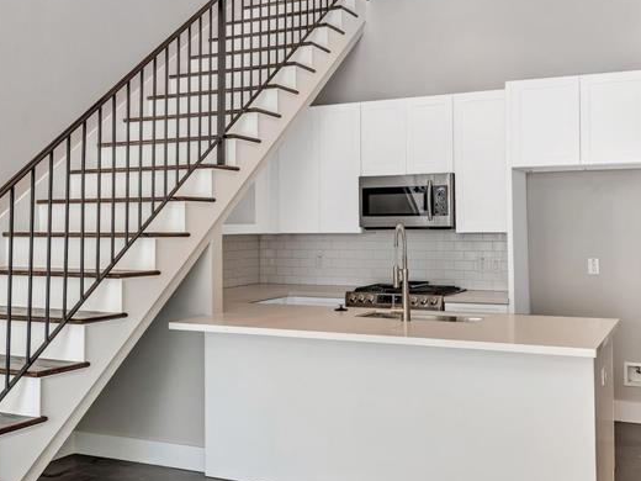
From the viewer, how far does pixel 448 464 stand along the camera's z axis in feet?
12.8

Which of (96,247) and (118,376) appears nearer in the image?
(96,247)

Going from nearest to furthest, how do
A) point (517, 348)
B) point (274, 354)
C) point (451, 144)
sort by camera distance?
1. point (517, 348)
2. point (274, 354)
3. point (451, 144)

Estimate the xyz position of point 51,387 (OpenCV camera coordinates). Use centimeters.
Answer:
(-117, 64, 345)

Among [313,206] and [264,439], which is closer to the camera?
[264,439]

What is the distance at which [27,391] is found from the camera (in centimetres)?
341

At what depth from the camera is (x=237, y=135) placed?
188 inches

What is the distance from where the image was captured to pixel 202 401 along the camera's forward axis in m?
4.66

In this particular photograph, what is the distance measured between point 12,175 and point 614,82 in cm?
370

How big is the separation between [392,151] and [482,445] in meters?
2.54

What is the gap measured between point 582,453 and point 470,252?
259 centimetres

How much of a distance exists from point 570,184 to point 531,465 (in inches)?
99.1

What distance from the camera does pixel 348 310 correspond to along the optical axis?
15.4ft

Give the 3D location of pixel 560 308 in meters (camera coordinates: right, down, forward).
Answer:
(1.69, 0.48, 5.74)

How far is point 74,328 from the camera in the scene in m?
3.64

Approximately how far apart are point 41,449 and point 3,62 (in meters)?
2.25

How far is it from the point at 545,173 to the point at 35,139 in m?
3.46

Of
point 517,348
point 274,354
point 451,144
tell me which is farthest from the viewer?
point 451,144

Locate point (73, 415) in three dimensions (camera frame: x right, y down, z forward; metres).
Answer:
(-1.12, 0.78, 3.58)

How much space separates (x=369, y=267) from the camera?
644 centimetres

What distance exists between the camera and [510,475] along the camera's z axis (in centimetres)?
378

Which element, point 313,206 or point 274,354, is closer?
point 274,354

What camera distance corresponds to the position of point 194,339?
4.69m
